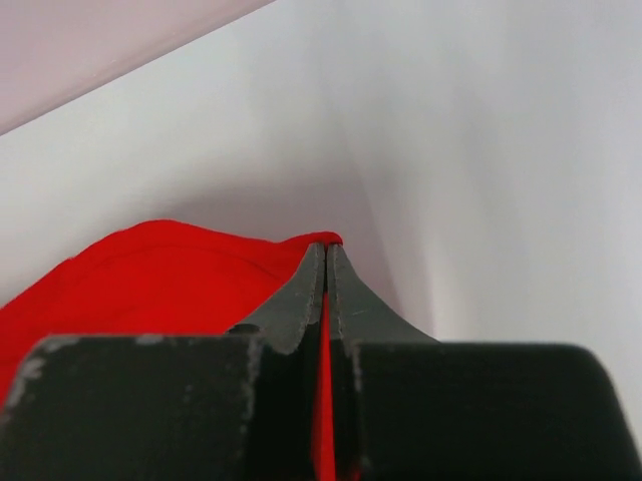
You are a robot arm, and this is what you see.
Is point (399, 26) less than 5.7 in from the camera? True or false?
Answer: false
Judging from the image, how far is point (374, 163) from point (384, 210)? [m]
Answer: 0.037
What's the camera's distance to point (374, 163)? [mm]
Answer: 303
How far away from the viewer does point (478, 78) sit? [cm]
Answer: 28.8
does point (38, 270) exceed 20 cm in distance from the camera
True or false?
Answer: true
